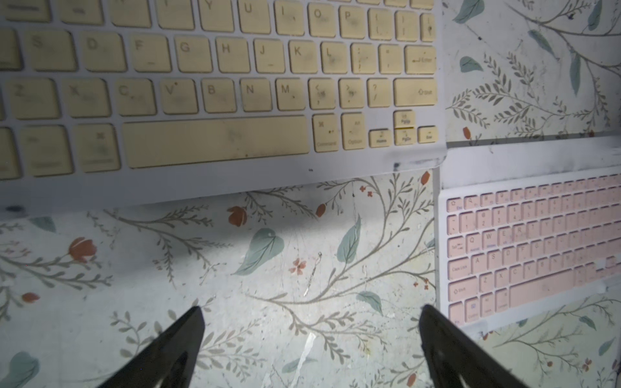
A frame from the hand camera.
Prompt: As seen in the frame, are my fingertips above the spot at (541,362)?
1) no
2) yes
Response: 2

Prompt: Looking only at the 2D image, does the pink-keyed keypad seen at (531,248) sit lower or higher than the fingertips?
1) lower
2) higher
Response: 2

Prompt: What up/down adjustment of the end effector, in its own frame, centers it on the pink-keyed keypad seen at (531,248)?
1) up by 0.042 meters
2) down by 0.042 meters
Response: 2

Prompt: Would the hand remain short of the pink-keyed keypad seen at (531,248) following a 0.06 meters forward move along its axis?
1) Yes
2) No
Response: 1

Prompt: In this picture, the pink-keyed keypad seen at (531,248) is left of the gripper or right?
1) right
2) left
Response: 1

